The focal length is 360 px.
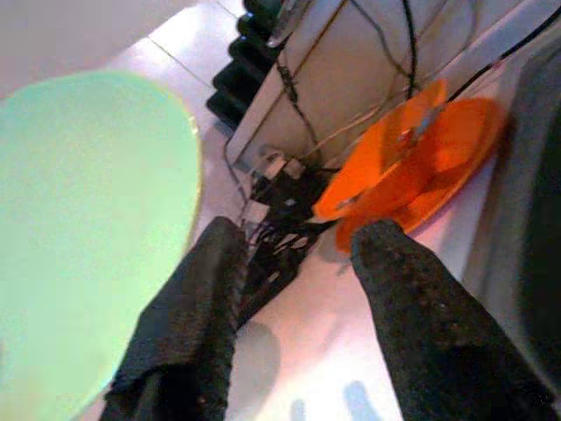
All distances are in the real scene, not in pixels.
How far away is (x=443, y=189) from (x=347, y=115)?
0.306 metres

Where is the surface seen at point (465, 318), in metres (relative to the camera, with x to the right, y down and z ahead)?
(0.033, 0.020, 0.062)

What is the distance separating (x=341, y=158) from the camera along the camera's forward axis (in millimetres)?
667

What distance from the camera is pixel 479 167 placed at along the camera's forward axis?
1.005 ft

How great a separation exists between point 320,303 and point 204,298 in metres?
0.348

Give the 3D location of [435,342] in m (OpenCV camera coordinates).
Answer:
(0.028, 0.024, 0.062)

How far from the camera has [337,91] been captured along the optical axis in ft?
1.871

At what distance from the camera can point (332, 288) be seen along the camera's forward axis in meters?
0.395

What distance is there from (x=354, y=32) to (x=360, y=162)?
0.179 m

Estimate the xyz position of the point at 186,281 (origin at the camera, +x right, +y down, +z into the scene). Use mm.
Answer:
(-18, 15, 69)

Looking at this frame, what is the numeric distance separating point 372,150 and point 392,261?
40.4 centimetres

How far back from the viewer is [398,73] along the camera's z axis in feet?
1.583

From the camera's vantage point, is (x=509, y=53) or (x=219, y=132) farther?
(x=219, y=132)

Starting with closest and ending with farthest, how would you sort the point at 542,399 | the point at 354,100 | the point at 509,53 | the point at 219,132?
the point at 542,399 → the point at 509,53 → the point at 354,100 → the point at 219,132

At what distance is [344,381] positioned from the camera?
0.872 ft

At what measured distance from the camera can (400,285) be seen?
0.074 meters

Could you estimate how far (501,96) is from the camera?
353 mm

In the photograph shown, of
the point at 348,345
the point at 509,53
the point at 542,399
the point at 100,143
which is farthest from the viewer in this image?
the point at 509,53

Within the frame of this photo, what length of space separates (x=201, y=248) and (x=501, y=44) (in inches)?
18.39

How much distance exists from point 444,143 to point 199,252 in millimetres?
338

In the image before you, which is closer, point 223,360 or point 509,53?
point 223,360

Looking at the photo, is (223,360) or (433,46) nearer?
(223,360)

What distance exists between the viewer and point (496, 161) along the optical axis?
0.290 meters
